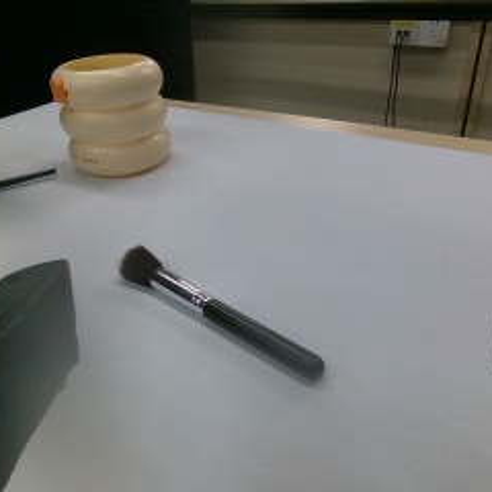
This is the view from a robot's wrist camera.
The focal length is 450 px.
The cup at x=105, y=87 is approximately 96 millimetres in width.
